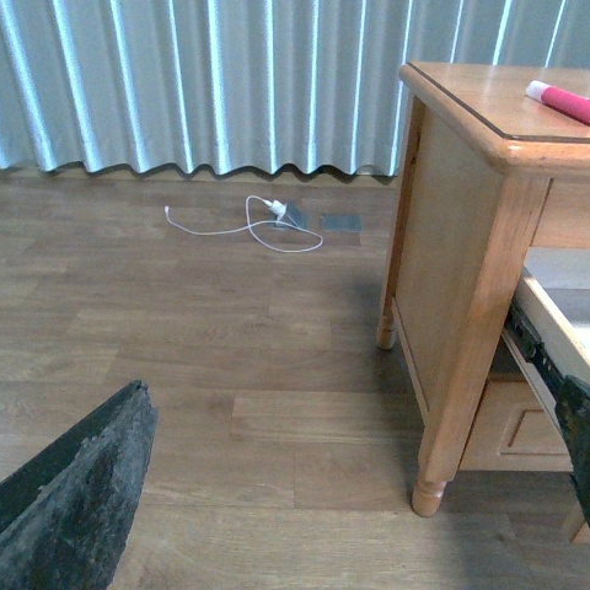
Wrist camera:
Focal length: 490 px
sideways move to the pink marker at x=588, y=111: 0.225 m to the right.
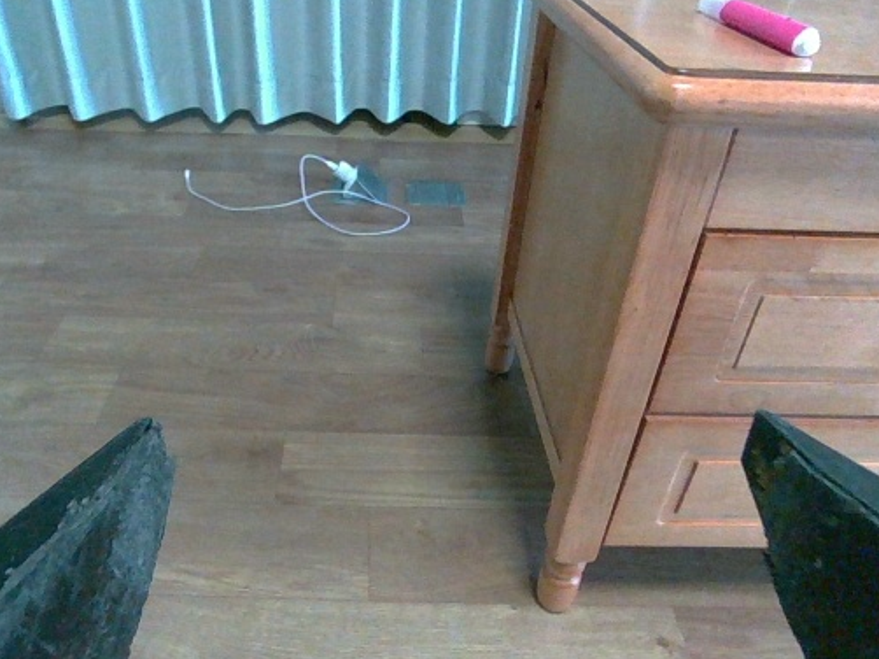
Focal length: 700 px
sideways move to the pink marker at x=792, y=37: 0.225 m to the right.
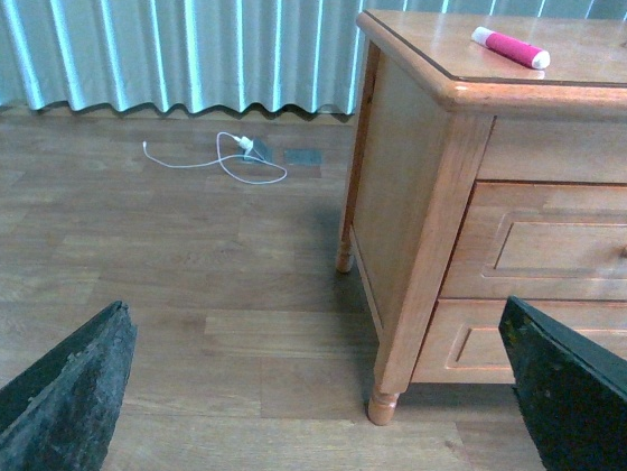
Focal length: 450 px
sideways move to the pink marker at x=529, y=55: 0.225 m to the right.
